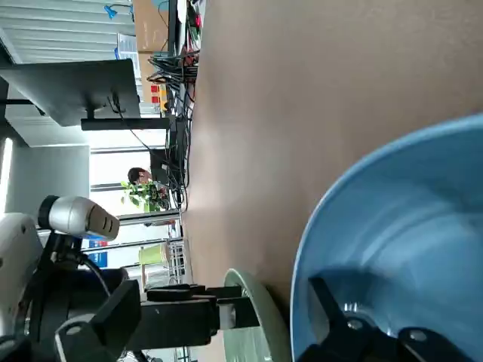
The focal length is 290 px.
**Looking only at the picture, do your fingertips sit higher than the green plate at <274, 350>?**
Yes.

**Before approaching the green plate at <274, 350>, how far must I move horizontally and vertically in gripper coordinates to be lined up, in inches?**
It's 1.1 inches to the right and 2.0 inches down.

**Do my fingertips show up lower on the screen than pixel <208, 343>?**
No.

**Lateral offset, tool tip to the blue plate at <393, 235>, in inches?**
Just about 2.7 inches to the right.

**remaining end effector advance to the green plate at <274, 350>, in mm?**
I'd say 16 millimetres.

